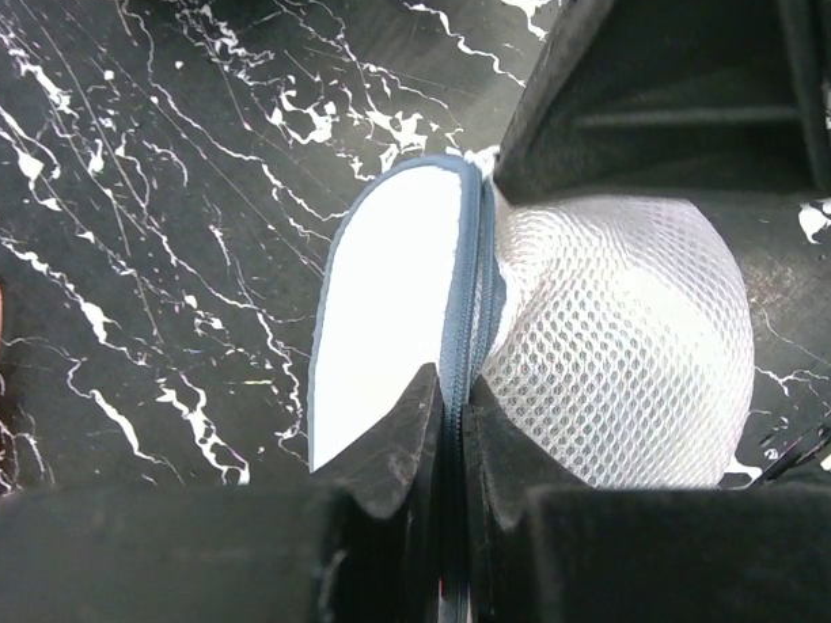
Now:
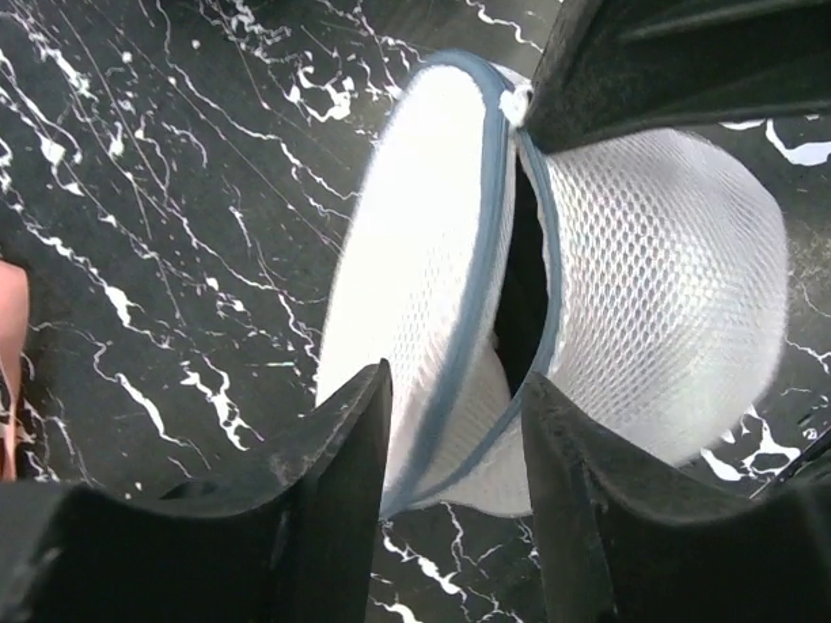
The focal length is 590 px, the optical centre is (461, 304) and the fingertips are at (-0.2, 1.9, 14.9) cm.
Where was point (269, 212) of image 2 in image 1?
[249, 231]
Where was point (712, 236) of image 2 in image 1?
[671, 275]
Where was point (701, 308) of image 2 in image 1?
[660, 342]
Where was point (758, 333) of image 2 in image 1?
[718, 362]
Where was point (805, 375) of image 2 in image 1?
[767, 398]
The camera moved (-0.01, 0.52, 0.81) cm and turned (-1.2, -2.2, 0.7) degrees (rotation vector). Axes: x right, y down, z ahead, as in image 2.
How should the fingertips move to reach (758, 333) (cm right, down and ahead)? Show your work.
Same point in image 1: (718, 362)
Lens distortion: small
With the camera's turn undone = (718, 362) rotated by (1.2, 2.2, -0.7) degrees = (746, 347)
Parallax in y = 347 - 333 = 14 px
Pixels from centre = 347 - 304 = 43 px
Depth = (focal length * move down - pixels from centre * move ahead) / parallax = (590 * 0.52 - 43 * 0.81) / 14 = (306.8 - 34.83) / 14 = 271.97 / 14 = 19.4 cm
Right of the camera = (x - centre x) * depth / focal length = (758 - 461) * 19.4 / 590 = 9.8 cm
Down from the camera = (y - centre y) * depth / focal length = (333 - 304) * 19.4 / 590 = 1.0 cm
Offset = (right, down, depth) - fingertips = (9.8, 1.0, 19.4) - (-0.2, 1.9, 14.9) = (10.0, -0.9, 4.5) cm
Between the fingers? no
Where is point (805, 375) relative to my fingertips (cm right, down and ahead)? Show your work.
Same point in image 1: (767, 398)
Lens distortion: small
With the camera's turn undone = (767, 398) rotated by (1.2, 2.2, -0.7) degrees = (796, 383)
Parallax in x = 796 - 805 = -9 px, too small to triangulate
Estimated depth: about 30.0 cm
Right of the camera: about 17.7 cm
Down from the camera: about 3.7 cm
Offset = (right, down, depth) - fingertips = (17.7, 3.7, 30.0) - (-0.2, 1.9, 14.9) = (17.9, 1.8, 15.1) cm
Between the fingers? no
